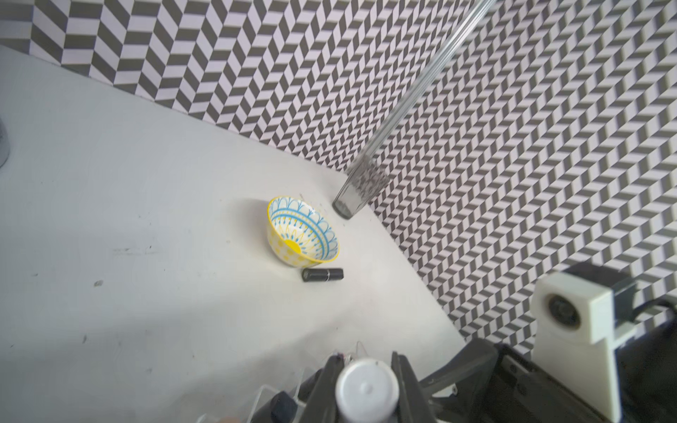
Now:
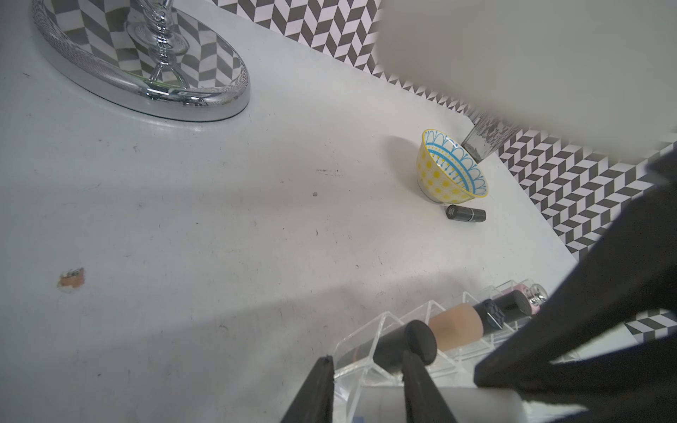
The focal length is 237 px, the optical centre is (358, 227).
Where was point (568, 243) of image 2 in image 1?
[429, 283]
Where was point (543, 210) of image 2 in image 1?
[409, 256]
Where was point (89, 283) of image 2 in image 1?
out of view
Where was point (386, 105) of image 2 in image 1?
[252, 167]
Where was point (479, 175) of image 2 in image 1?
[333, 237]
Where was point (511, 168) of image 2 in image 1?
[384, 220]
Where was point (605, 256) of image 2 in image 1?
moved
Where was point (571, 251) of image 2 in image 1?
[432, 289]
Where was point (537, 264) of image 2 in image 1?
[396, 310]
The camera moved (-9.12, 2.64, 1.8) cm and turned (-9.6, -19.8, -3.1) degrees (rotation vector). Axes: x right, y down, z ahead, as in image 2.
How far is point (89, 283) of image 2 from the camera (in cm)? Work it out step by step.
In image 1: out of view, so can't triangulate
Estimated depth ≈ 12.6 cm
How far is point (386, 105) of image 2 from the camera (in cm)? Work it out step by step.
In image 1: (252, 167)
Lens distortion: small, but non-square pixels can throw off triangulation
Estimated depth ≈ 47.2 cm
